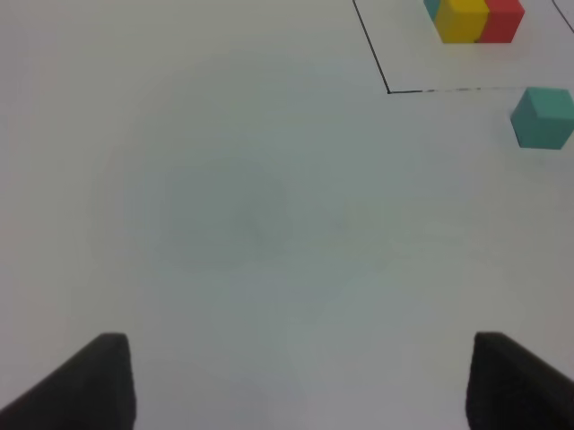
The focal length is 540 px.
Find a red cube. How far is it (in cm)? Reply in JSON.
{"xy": [507, 12], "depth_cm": 55.0}
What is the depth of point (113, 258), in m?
0.394
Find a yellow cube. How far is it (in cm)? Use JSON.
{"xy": [461, 18], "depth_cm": 55.2}
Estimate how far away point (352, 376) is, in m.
0.353
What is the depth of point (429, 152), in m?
0.478
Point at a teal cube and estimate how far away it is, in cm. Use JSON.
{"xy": [543, 116], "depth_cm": 46.2}
